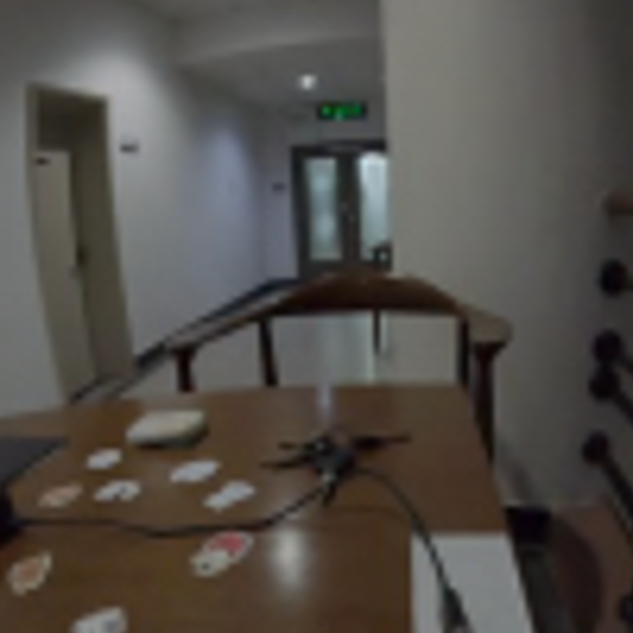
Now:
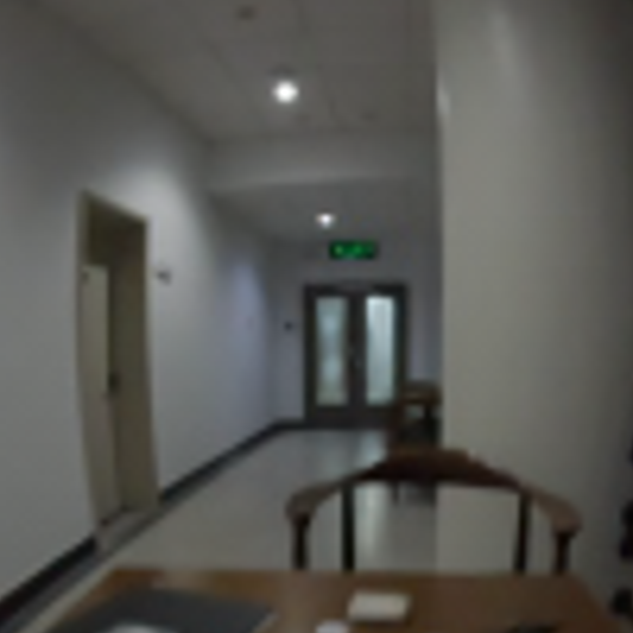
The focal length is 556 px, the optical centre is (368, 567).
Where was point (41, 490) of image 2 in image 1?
[0, 370]
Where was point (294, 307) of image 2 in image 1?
[283, 168]
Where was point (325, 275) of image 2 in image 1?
[314, 136]
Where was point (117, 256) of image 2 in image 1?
[78, 139]
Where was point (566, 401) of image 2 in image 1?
[519, 222]
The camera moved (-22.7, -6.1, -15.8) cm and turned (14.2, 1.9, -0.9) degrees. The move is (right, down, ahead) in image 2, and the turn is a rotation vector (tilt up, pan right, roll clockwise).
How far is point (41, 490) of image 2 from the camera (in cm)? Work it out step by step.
In image 1: (0, 370)
Lens distortion: too large to triangulate
Depth by eye: about 239.5 cm
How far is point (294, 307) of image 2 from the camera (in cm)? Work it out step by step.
In image 1: (283, 168)
Lens distortion: too large to triangulate
Depth by eye: about 658.1 cm
